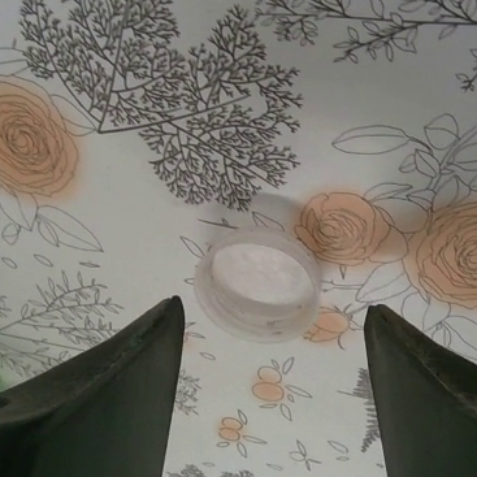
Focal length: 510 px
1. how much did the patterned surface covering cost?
i can't tell its price from a photo.
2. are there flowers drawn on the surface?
yes, there are orange flowers drawn on it.
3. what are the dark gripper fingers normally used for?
they're normally used for grasping and holding things.
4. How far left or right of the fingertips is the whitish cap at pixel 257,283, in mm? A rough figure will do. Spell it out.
Six millimetres to the left
